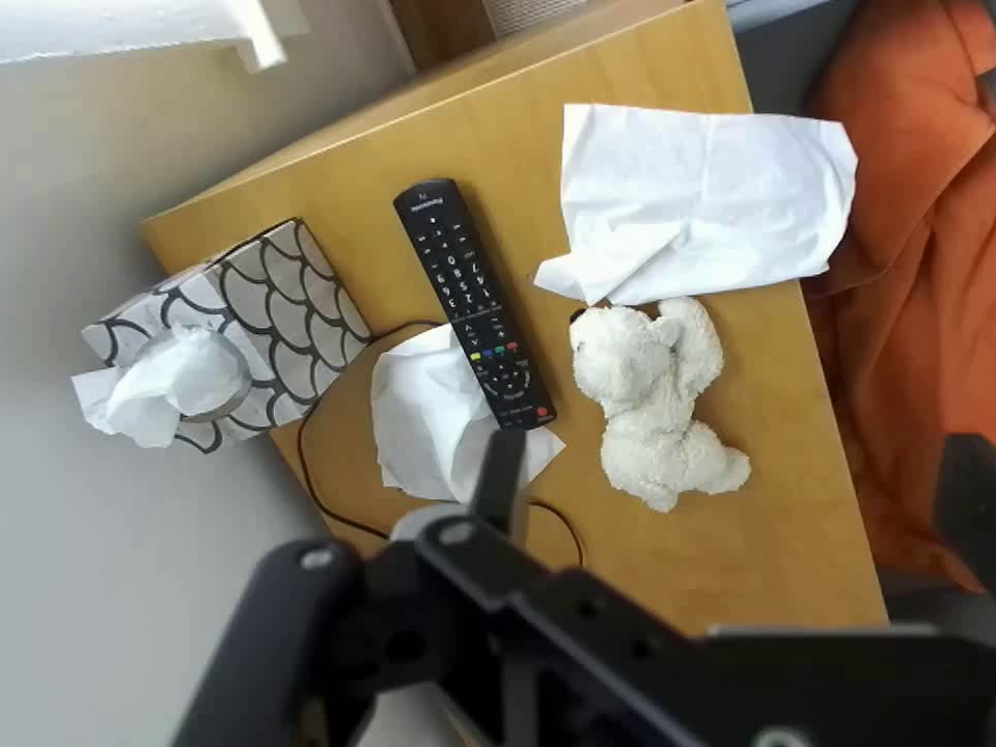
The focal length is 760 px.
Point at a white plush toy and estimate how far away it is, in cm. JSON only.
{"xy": [646, 359], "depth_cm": 54.2}
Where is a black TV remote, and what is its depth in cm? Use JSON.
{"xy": [430, 203], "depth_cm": 54.9}
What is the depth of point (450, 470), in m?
0.633
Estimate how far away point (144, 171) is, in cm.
66.5
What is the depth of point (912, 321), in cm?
74.9
